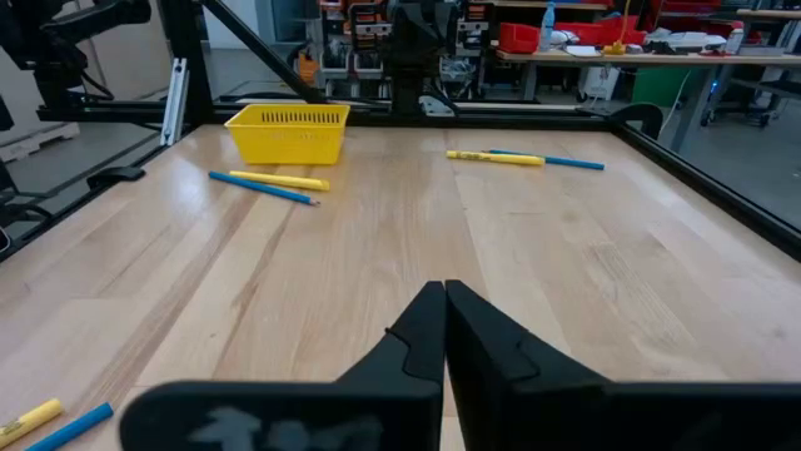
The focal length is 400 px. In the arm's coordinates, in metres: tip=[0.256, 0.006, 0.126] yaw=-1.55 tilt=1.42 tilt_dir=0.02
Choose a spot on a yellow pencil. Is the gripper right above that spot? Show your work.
Yellow pencil: pixel (313, 183)
Where the gripper would land: below the picture
Gap right in the picture ≈ -0.117 m
Gap up in the picture ≈ 0.357 m
Picture right, in the arm's axes = (cos(yaw), sin(yaw)) = (cos(-1.55), sin(-1.55)) = (0.021, -1.000)
Picture up, in the arm's axes = (-sin(yaw), cos(yaw)) = (1.000, 0.021)
Move = gap right × picture right + gap up × picture up = -0.117 × (0.021, -1.000) + 0.357 × (1.000, 0.021) = (0.355, 0.124) m
Goal = tip + move = (0.256, 0.006) + (0.355, 0.124) = (0.611, 0.130) m
Distance to move = √(0.355² + 0.124²) = 0.376 m
Lined up (within 0.02 m)? 0.376 ≥ 0.02, so no
